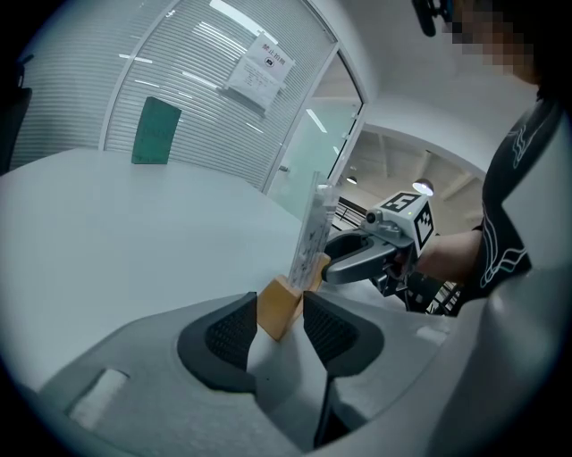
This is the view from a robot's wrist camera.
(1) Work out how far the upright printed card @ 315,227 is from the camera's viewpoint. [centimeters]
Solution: Depth: 11.0 centimeters.
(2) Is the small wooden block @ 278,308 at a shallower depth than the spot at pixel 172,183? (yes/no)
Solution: Yes
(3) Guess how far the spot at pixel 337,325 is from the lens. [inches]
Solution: Roughly 2.6 inches.
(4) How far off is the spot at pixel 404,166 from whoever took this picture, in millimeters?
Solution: 3510 millimeters.
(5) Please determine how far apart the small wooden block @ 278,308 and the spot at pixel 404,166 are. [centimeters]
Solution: The distance is about 578.2 centimeters.
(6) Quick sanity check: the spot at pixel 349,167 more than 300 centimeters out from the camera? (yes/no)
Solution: Yes
